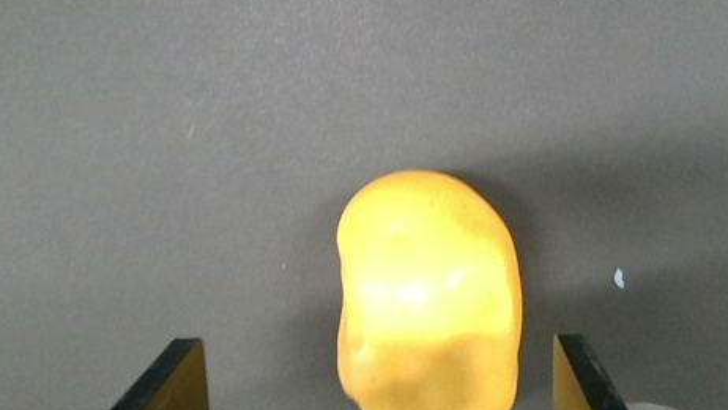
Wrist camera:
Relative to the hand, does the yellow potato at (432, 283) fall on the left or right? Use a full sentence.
Compared with the jaws, the yellow potato at (432, 283) is off to the right.
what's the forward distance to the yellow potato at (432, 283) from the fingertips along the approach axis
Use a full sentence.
The yellow potato at (432, 283) lies ahead of the gripper tips, along the gripper axis, by 2.5 cm.
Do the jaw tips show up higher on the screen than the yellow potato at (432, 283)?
No.
